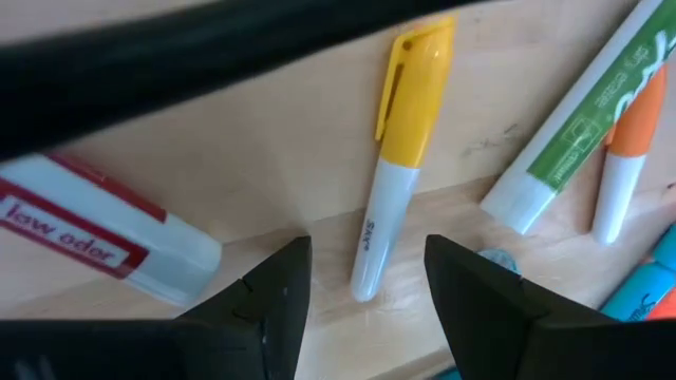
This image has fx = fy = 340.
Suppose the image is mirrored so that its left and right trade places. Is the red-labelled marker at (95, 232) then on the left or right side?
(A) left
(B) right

B

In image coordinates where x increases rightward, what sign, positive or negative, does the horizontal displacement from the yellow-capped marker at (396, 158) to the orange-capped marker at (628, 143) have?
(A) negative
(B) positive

B

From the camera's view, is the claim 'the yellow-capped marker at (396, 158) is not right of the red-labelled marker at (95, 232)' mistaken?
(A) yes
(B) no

A

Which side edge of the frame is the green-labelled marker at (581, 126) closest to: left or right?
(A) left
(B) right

B

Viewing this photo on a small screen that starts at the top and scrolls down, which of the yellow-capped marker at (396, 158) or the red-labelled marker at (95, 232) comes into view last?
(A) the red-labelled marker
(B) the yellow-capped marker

A

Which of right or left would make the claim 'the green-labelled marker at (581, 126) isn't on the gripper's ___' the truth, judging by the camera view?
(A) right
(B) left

B

